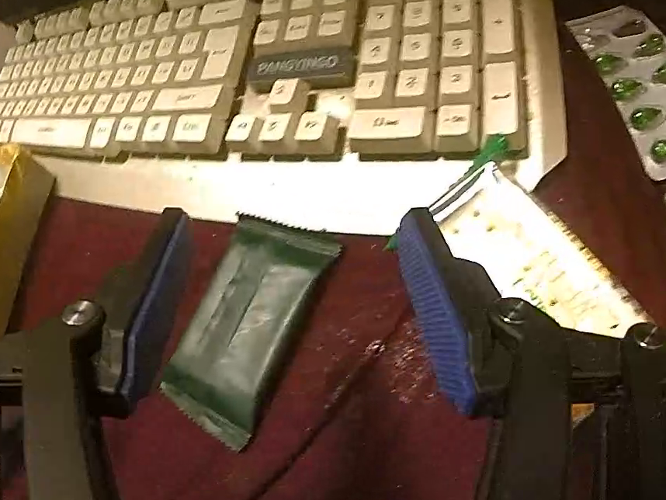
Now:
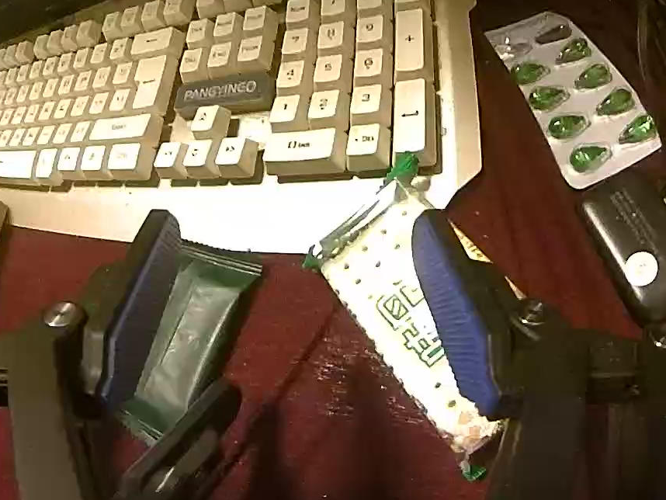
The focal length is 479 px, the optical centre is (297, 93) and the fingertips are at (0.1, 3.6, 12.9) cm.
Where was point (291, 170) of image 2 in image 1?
[376, 148]
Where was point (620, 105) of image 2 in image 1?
out of view
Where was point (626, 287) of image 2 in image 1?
out of view
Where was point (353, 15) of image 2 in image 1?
out of view
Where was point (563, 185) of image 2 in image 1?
[644, 176]
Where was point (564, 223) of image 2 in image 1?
[647, 211]
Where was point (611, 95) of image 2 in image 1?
out of view
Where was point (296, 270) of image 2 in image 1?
[377, 251]
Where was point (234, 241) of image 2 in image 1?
[309, 219]
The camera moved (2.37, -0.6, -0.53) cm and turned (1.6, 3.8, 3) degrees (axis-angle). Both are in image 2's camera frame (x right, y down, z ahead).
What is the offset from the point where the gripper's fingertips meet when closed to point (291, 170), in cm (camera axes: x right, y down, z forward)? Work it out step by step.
Same point in image 1: (376, 148)
Lens distortion: small
Without the rotation = (376, 148) rotated by (-1.6, -3.8, -3) degrees = (347, 158)
Parallax in x = 347 - 291 = 56 px
Pixels from centre = 347 - 297 = 50 px
Depth = (focal length · move right - pixels from centre · move ahead) / parallax = (479 · 2.37 - 50 · (-0.53)) / 56 = (1135.23 - (-26.5)) / 56 = 1161.73 / 56 = 20.7 cm
Right of the camera = (x - centre x) · depth / focal length = (291 - 297) · 20.7 / 479 = -0.3 cm
Down from the camera = (y - centre y) · depth / focal length = (170 - 93) · 20.7 / 479 = 3.3 cm
From the fingertips = (right, down, depth) - fingertips = (-0.3, 3.3, 20.7) - (0.1, 3.6, 12.9) = (-0.4, -0.3, 7.8) cm
Between the fingers? no
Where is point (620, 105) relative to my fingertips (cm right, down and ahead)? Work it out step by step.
Same point in image 1: out of view, so can't triangulate
Estimated depth ≈ 16.9 cm
Right of the camera ≈ 13.7 cm
Down from the camera ≈ 0.5 cm
From the fingertips = (right, down, depth) - fingertips = (13.7, 0.5, 16.9) - (0.1, 3.6, 12.9) = (13.6, -3.1, 4.0) cm
Between the fingers? no
